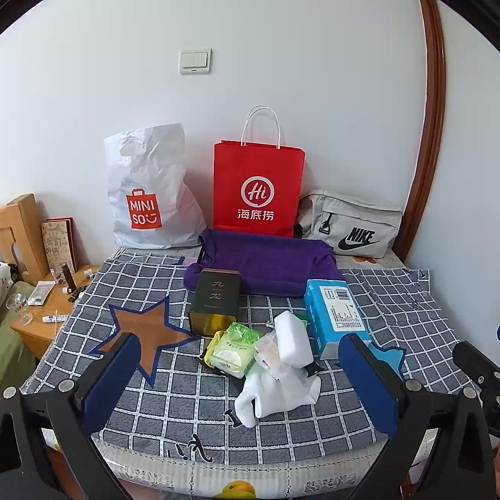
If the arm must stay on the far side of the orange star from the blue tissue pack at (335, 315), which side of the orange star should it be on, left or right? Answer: left
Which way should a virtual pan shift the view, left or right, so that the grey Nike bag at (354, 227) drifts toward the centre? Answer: right
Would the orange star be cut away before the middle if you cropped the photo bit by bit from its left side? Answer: yes
